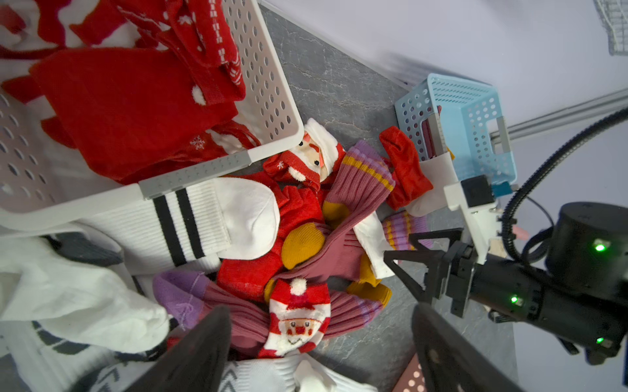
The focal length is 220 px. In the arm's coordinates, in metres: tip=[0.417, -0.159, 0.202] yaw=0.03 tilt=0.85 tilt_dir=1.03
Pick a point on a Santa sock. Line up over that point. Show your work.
Santa sock: pixel (296, 318)
Spot straight below the gripper: (235, 276)
Error right in the image ≈ 0.065 m
Error up in the image ≈ -0.045 m
Image right, in the arm's axes = (cos(yaw), sin(yaw)) = (cos(0.03), sin(0.03)) = (1.000, 0.030)
Image up, in the arm's axes = (-sin(yaw), cos(yaw)) = (-0.030, 1.000)
Move = error right × image right + error up × image up = 0.065 × (1.000, 0.030) + (-0.045) × (-0.030, 1.000) = (0.066, -0.043) m
Target = tip + move = (0.417, -0.159) + (0.066, -0.043) = (0.483, -0.202) m
Length of the move = √(0.066² + (-0.043)²) = 0.079 m
Lined up before moving (within 0.02 m)? 0.079 ≥ 0.02, so no
